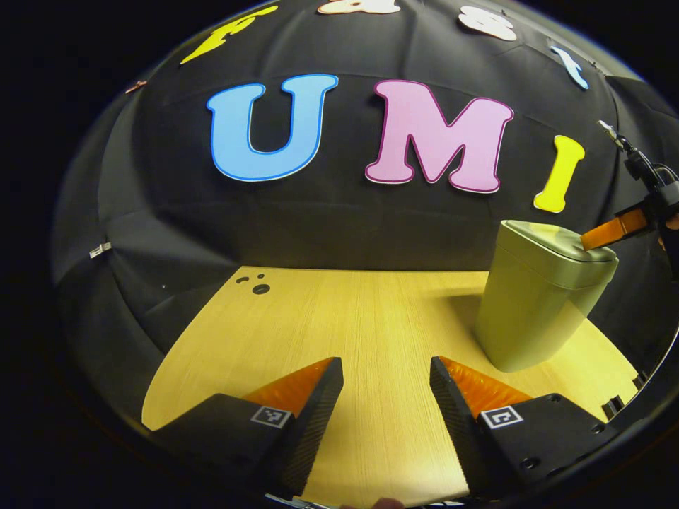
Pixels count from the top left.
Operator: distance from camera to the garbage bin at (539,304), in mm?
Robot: 225 mm.
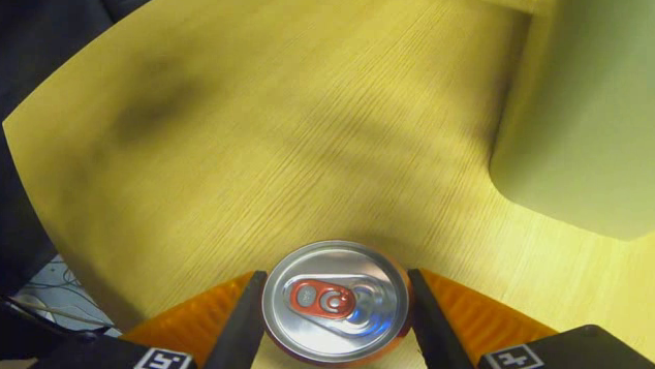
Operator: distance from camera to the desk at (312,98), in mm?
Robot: 331 mm.
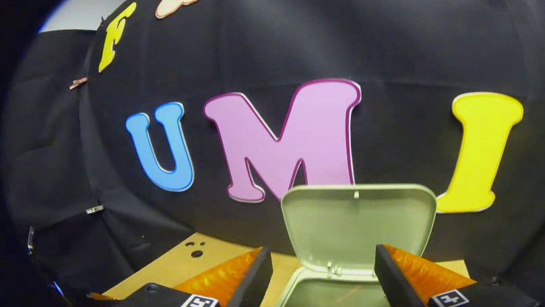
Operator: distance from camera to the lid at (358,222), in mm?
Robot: 233 mm.
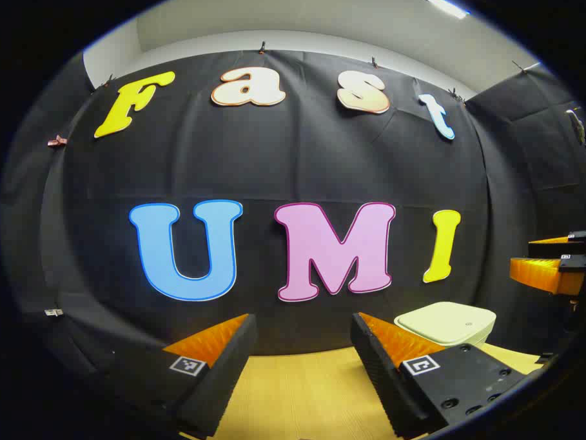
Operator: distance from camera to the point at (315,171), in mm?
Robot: 478 mm.
